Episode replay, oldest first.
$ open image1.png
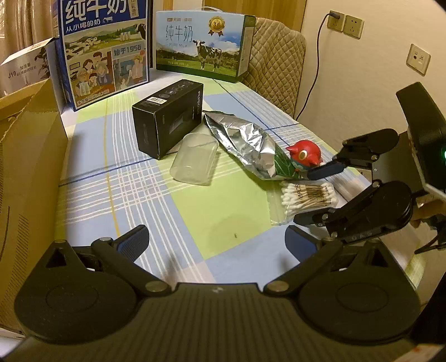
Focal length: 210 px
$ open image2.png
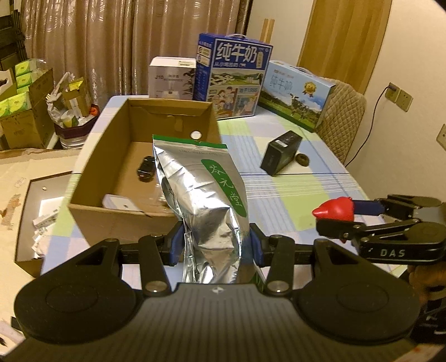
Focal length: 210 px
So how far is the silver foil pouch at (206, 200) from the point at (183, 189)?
19 mm
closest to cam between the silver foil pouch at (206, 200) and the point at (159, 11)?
The silver foil pouch at (206, 200)
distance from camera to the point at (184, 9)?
1145 mm
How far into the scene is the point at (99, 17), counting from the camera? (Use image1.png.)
292 mm
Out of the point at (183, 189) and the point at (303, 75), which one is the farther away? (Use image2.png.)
The point at (303, 75)
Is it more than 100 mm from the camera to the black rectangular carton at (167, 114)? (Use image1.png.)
Yep
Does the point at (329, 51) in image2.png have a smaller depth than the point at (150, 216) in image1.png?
Nope
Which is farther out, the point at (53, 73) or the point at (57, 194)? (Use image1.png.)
The point at (53, 73)
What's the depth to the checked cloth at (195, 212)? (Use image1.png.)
241 mm
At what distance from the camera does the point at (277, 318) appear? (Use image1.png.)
45 mm
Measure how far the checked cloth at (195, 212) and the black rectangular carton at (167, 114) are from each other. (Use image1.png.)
137 mm
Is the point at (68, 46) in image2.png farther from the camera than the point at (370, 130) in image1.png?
Yep
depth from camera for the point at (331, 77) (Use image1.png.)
734 mm
